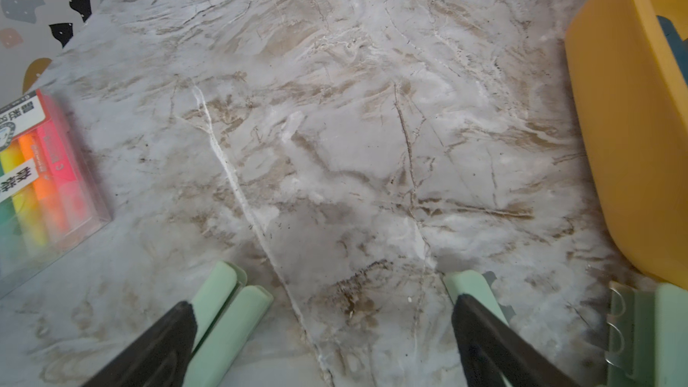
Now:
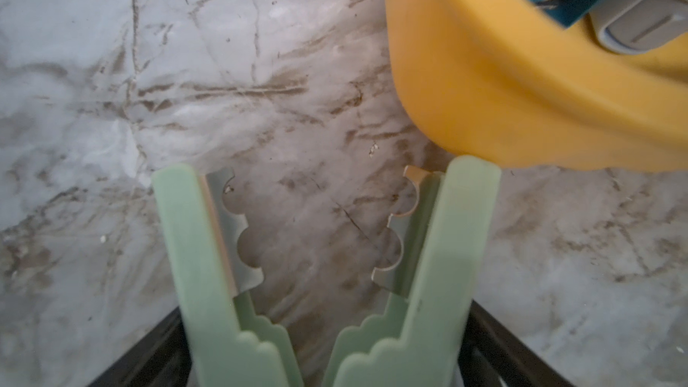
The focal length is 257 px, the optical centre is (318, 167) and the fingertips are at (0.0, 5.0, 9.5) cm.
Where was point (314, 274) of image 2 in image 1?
[560, 351]
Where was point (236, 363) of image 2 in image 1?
out of view
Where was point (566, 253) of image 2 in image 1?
out of view
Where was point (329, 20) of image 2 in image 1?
[541, 171]
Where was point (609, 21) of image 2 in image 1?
out of view
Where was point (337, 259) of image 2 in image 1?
[574, 343]
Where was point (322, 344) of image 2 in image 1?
out of view
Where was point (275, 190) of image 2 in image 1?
[523, 285]
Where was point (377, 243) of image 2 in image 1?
[602, 336]
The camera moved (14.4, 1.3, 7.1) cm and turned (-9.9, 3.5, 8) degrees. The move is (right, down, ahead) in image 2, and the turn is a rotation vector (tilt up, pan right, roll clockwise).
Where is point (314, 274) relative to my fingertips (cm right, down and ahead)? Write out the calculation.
Match in image 1: (560, 351)
Lens distortion: small
Corrected for the turn = (560, 351) rotated by (9.9, -3.5, -8) degrees = (530, 255)
Disparity in x = 530 - 314 = 216 px
Pixels from centre = 530 - 318 = 212 px
Depth = (focal length * move right - pixels from centre * move ahead) / disparity = (257 * 14.4 - 212 * 7.1) / 216 = (3700.8 - 1505.2) / 216 = 2195.6 / 216 = 10.2 cm
Right of the camera ~ -0.2 cm
Down from the camera ~ 3.9 cm
Offset = (right, down, depth) - fingertips = (-0.2, 3.9, 10.2) - (0.0, 5.0, 9.5) = (-0.2, -1.1, 0.7) cm
Is that point where the fingertips would close? maybe
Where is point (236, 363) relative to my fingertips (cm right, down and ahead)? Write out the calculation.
Match in image 1: out of view, so can't triangulate
Estimated depth ~ 7.0 cm
Right of the camera ~ -2.3 cm
Down from the camera ~ 5.0 cm
Offset = (right, down, depth) - fingertips = (-2.3, 5.0, 7.0) - (0.0, 5.0, 9.5) = (-2.3, 0.0, -2.5) cm
Is that point where the fingertips would close? maybe
